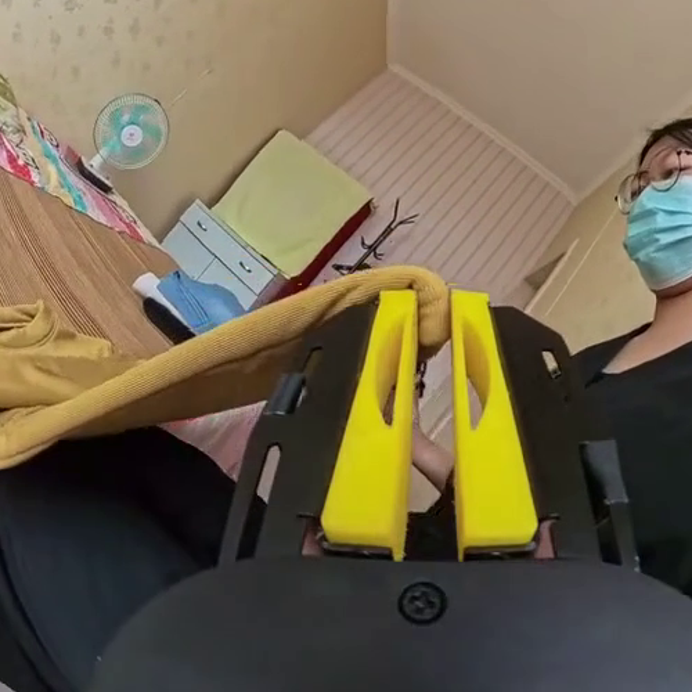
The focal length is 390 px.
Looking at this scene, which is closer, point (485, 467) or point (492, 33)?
point (485, 467)

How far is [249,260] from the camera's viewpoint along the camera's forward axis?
115.09 inches

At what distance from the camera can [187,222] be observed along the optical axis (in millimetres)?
2958

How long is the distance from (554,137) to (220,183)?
2.845 meters

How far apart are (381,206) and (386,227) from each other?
0.744ft

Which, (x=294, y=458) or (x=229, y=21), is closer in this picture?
(x=294, y=458)

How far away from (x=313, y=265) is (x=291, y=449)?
121.65 inches

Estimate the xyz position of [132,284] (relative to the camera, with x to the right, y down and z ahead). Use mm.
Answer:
(-736, -185, 1255)

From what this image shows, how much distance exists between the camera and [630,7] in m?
1.255

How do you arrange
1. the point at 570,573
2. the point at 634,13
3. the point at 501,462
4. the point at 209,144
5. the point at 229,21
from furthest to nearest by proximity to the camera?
1. the point at 209,144
2. the point at 229,21
3. the point at 634,13
4. the point at 501,462
5. the point at 570,573

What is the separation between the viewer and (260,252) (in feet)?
9.946

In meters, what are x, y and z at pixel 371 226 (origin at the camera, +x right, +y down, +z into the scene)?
(0.199, -1.024, 3.289)

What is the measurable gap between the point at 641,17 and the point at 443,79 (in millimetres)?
1980

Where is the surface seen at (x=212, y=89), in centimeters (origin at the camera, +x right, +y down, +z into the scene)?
(-100.1, -166.5, 227.5)

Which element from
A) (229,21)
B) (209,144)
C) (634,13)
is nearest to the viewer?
(634,13)

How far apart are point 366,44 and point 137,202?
236.0cm

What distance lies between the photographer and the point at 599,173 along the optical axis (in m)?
2.588

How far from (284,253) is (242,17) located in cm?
172.2

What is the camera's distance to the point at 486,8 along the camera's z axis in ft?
6.534

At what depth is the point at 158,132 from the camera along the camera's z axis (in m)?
1.855

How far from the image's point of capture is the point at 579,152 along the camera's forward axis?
2.582 meters

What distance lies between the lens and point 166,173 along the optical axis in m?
2.555

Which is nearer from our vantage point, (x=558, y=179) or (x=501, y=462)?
(x=501, y=462)
